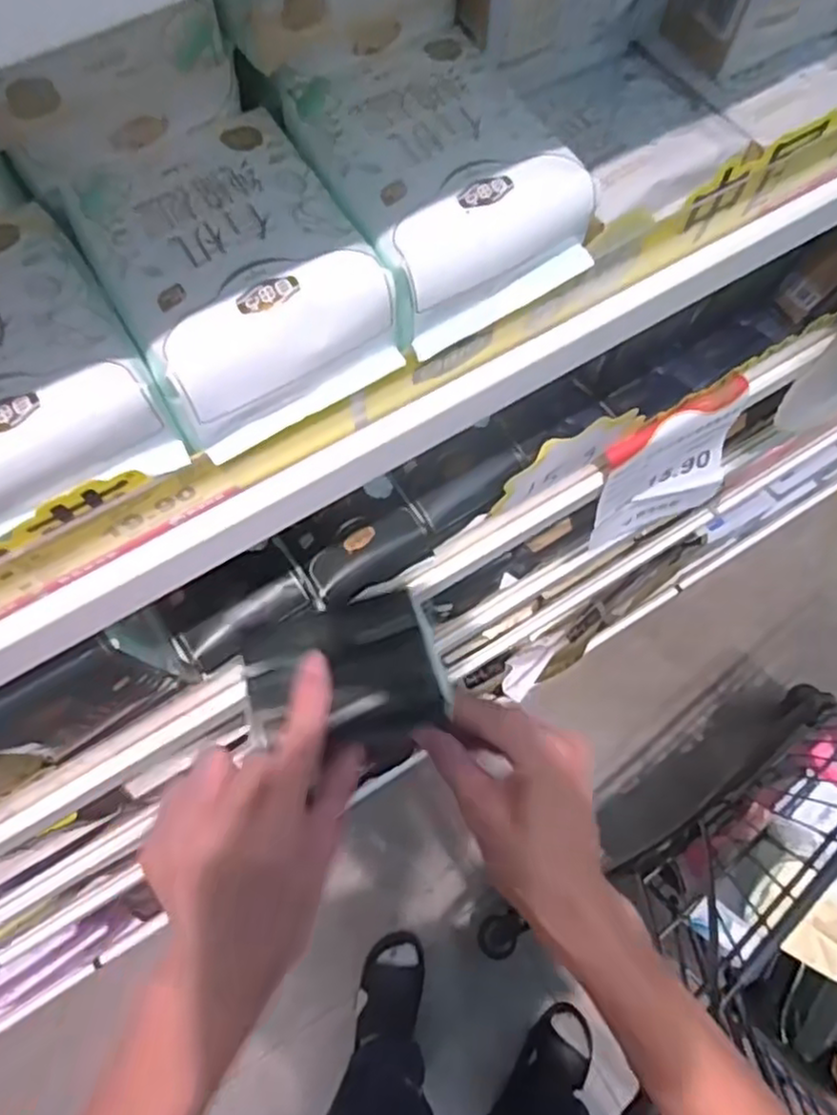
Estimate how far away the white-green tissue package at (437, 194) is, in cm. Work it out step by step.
Edge pixels: (388, 57), (521, 307)
Actual size ≈ 12.1 cm
Size in pixels = √((521 − 388)² + (307 − 57)²) = 283 px
Focal length ≈ 710 px
Depth = focal length × actual size ÷ size in pixels = 710 × 12.1 ÷ 283 = 30.4 cm
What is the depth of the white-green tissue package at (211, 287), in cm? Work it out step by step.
Edge pixels: (169, 140), (318, 411)
Actual size ≈ 12.4 cm
Size in pixels = √((318 − 169)² + (411 − 140)²) = 309 px
Depth = focal length × actual size ÷ size in pixels = 710 × 12.4 ÷ 309 = 28.5 cm
